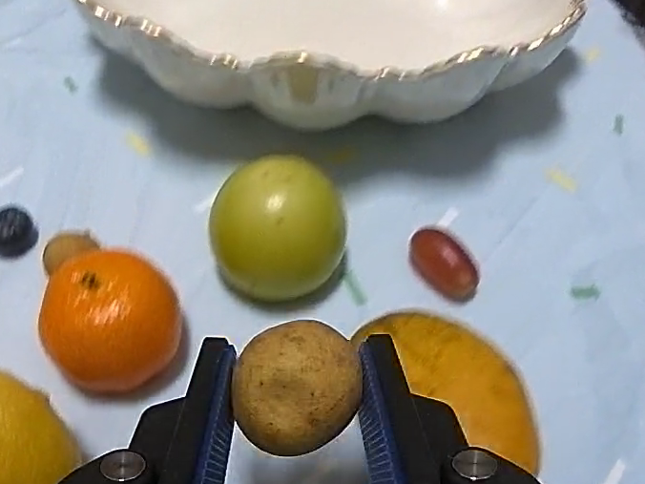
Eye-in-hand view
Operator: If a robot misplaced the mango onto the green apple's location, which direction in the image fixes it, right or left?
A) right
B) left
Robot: A)
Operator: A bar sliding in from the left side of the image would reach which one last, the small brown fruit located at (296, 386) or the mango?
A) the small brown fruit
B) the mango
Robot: B)
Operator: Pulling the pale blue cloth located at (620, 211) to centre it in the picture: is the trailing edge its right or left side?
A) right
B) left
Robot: A)
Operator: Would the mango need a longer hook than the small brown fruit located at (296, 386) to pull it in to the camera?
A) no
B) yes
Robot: B)
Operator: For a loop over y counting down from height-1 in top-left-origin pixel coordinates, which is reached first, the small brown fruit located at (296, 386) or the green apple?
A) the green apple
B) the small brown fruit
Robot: B)
